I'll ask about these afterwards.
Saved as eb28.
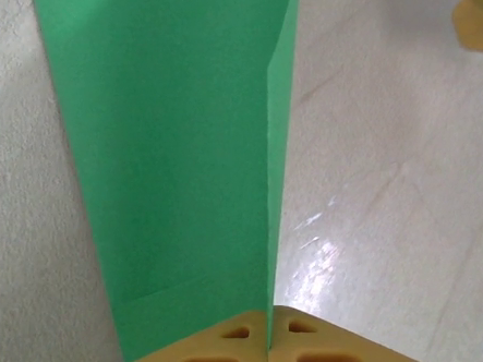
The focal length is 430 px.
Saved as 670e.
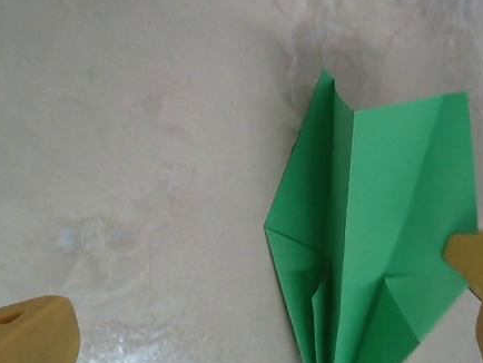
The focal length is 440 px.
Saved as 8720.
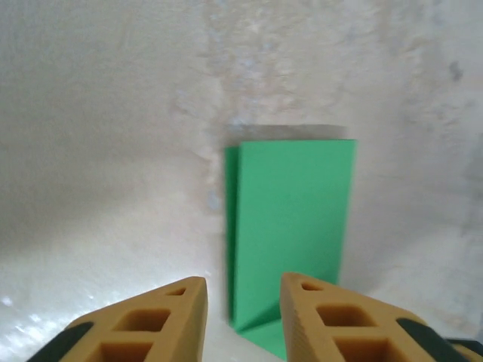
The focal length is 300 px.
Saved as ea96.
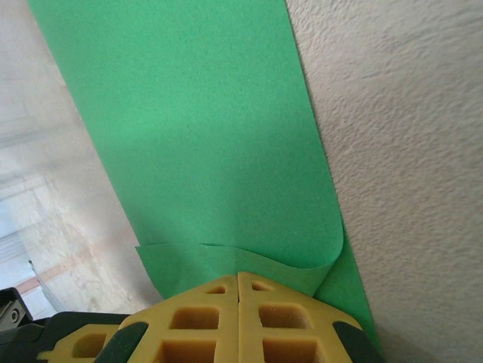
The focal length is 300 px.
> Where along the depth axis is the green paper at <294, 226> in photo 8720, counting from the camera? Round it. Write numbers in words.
seven inches
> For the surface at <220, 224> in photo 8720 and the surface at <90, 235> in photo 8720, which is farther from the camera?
the surface at <220, 224> in photo 8720
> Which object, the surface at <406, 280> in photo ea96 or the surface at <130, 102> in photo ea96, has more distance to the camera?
the surface at <130, 102> in photo ea96
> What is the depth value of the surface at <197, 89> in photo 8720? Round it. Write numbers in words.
five inches
